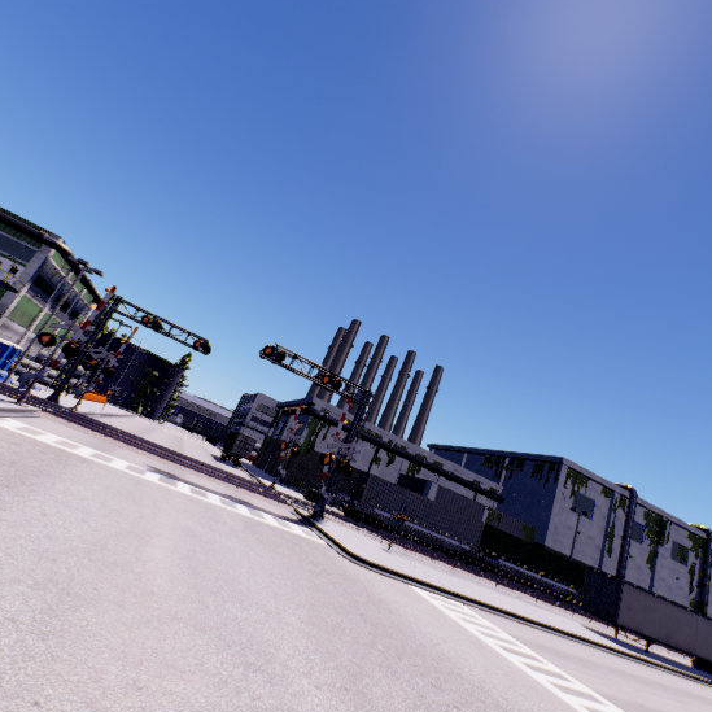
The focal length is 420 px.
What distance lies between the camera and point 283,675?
598 cm

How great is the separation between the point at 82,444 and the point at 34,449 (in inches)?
218

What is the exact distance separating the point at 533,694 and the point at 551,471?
49320mm

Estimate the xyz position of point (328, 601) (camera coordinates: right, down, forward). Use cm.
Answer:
(-66, 612, 1048)

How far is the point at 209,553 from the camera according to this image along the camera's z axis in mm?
10381

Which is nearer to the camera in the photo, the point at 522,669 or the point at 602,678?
the point at 522,669

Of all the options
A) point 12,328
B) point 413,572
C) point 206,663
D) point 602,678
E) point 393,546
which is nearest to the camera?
point 206,663

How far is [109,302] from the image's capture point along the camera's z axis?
107 feet

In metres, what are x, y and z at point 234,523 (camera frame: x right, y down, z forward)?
(-4.41, 6.11, 15.35)

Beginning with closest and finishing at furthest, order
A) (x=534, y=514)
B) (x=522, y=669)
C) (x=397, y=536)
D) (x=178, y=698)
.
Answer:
1. (x=178, y=698)
2. (x=522, y=669)
3. (x=397, y=536)
4. (x=534, y=514)

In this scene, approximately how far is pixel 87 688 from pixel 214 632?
2453mm

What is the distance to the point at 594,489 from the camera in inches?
2138

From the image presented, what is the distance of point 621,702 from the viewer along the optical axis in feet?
40.9

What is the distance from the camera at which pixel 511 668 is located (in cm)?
1120

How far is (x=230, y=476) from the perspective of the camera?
30451mm

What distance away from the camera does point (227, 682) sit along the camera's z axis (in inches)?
206

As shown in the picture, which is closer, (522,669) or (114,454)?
(522,669)

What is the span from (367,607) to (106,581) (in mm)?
7135

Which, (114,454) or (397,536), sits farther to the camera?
(397,536)

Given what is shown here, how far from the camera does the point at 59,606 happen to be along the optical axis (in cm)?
541

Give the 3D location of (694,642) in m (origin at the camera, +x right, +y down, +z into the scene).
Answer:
(23.70, 20.08, 28.86)

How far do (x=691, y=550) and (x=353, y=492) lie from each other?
57.1 m

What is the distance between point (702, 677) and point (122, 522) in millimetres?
35833
